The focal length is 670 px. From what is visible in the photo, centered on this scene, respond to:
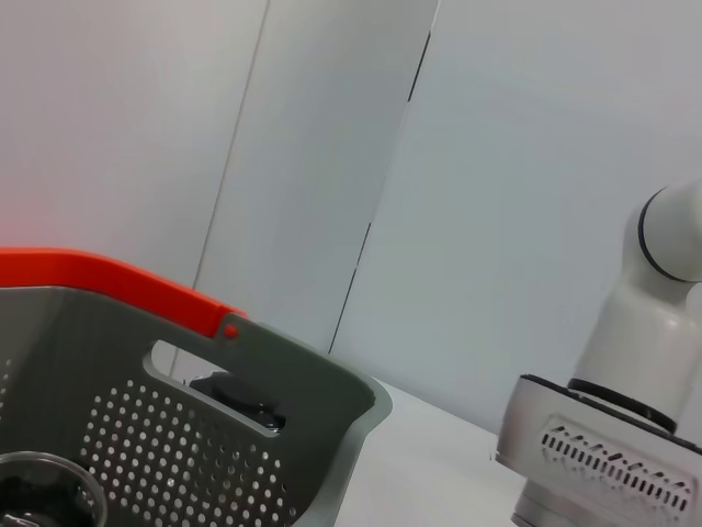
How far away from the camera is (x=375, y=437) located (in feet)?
2.520

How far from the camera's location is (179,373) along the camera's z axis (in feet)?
2.191

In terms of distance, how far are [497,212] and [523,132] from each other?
105mm

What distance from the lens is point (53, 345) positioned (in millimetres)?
449

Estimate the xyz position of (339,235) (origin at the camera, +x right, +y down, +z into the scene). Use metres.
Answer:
(-0.006, -0.043, 0.876)

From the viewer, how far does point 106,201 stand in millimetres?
496

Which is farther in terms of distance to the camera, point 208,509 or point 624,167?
point 624,167

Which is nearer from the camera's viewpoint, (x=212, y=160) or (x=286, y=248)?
(x=212, y=160)

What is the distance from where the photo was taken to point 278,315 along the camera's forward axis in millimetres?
803

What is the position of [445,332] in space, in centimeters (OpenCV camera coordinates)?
(13.9, 8.8, 91.3)

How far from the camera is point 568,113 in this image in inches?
32.19

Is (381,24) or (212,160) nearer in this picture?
(212,160)

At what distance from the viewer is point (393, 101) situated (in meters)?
0.870

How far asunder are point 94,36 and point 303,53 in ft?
0.832

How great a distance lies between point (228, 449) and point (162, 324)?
9.3 centimetres

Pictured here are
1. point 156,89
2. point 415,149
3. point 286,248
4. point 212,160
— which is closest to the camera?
point 156,89

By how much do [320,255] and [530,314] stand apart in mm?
281

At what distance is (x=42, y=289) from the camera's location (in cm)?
43.2

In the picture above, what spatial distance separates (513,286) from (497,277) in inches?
0.93

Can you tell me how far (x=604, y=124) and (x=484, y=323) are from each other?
288 mm

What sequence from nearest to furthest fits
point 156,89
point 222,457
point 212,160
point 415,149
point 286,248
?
point 222,457, point 156,89, point 212,160, point 286,248, point 415,149

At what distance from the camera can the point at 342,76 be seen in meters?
0.735

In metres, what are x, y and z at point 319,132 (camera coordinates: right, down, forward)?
(-0.027, -0.149, 0.733)
